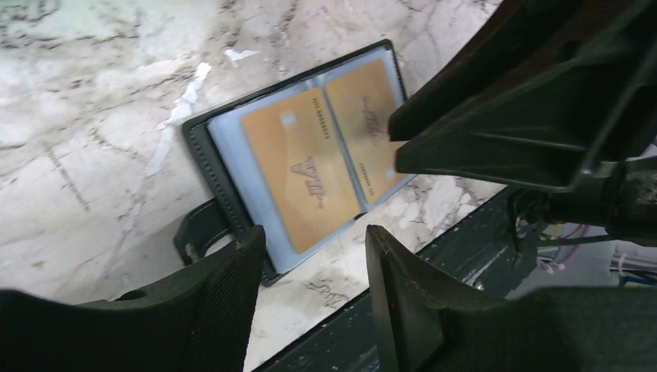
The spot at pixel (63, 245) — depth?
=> The camera is 14.1 cm from the spot at pixel (63, 245).
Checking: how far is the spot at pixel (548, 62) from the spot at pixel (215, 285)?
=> Around 13.7 cm.
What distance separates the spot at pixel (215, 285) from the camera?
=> I'd estimate 8.4 cm.
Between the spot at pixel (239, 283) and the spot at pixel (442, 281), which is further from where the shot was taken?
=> That's the spot at pixel (239, 283).
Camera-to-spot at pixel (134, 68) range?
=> 15.1 cm from the camera.
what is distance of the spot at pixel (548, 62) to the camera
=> 12.4 cm from the camera.
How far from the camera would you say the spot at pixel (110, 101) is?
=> Estimated at 14.7 cm.
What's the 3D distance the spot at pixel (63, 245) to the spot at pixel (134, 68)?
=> roughly 8.3 cm
